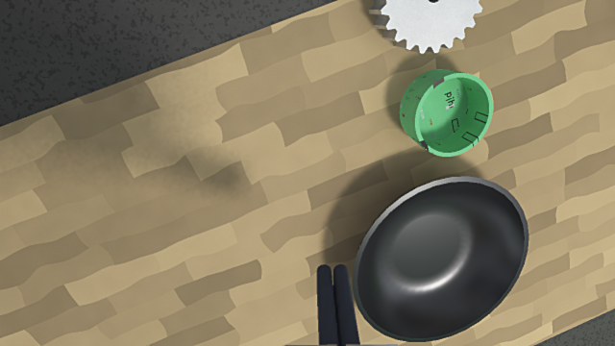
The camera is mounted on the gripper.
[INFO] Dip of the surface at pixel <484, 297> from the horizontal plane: 56 deg
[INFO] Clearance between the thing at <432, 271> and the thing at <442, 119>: 11 mm
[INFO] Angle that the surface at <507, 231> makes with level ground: 52 deg
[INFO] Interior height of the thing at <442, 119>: 19 mm
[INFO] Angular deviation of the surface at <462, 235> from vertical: 90 deg
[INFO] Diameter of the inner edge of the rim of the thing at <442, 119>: 40 mm
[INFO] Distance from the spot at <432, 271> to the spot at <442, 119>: 101 mm
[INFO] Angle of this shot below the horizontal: 66 deg
